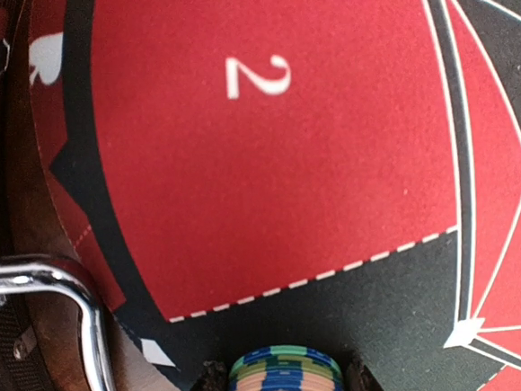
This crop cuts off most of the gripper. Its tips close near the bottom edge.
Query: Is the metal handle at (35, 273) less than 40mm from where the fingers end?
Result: No
